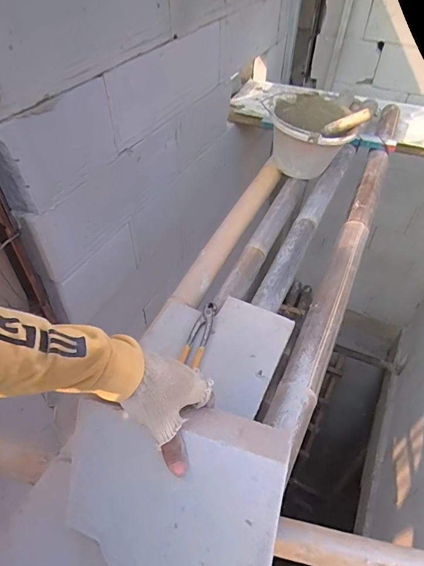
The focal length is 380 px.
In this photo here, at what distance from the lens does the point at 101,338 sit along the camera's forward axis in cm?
39.3

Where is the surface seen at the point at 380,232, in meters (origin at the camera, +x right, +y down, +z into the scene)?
(1.028, -0.306, 2.298)

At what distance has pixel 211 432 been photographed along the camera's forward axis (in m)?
0.418

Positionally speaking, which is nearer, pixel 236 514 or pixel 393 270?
pixel 236 514

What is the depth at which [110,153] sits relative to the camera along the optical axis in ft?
2.998

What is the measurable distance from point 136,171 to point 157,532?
867mm

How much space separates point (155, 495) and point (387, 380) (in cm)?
243.2

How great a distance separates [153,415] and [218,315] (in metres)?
0.379

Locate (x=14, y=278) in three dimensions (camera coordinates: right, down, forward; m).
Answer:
(-0.449, -0.011, 0.858)

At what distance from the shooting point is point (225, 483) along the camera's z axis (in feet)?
1.324

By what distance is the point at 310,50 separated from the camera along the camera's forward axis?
70.58 inches

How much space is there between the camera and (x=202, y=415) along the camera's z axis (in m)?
0.458

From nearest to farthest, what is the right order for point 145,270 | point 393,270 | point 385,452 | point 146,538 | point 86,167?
point 146,538, point 86,167, point 145,270, point 385,452, point 393,270

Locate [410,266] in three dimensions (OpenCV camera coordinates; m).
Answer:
(1.254, -0.105, 2.372)

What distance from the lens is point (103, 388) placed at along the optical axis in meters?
0.391

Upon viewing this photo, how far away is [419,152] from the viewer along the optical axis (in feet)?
4.349

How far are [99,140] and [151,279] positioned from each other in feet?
1.900

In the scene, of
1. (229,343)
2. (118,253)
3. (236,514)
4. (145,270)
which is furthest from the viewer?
(145,270)

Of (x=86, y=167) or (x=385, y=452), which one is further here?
(x=385, y=452)

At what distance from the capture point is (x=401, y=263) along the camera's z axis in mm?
2390

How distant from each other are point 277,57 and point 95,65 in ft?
3.818

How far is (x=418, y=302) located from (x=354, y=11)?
171.6 cm

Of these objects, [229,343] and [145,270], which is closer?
[229,343]
